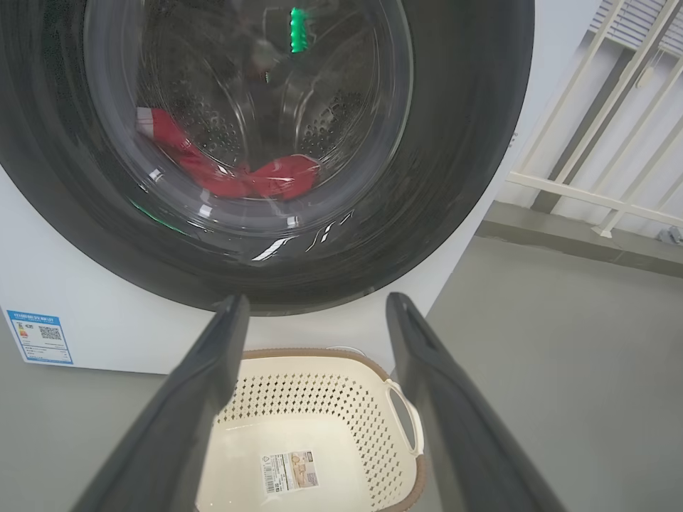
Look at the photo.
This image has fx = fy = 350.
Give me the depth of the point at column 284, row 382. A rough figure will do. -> ~52 cm
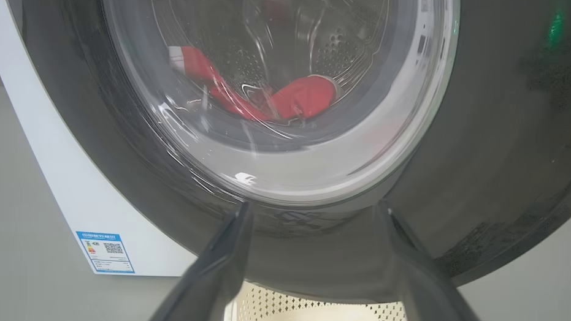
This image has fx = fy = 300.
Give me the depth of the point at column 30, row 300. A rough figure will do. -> ~48 cm
